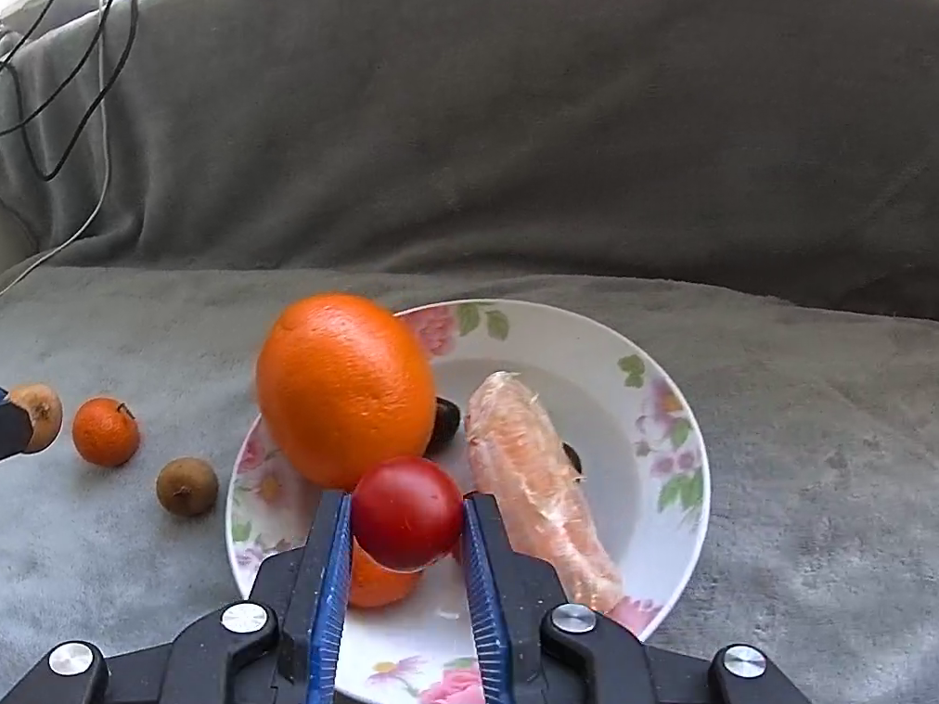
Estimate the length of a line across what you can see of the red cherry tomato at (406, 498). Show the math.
Real size ≈ 2.4 cm
Edges: (406, 457), (406, 570)
Size in pixels = 570 - 457 = 113 px
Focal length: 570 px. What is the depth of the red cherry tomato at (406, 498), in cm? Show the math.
Distance from the camera = focal length · real size / size in pixels = 570 · 2.4 / 113 = 12.1 cm
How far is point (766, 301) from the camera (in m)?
0.267
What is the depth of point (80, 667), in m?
0.063
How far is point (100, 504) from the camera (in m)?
0.257
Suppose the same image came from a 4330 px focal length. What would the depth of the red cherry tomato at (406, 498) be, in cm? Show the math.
Distance from the camera = focal length · real size / size in pixels = 4330 · 2.4 / 113 = 92.0 cm
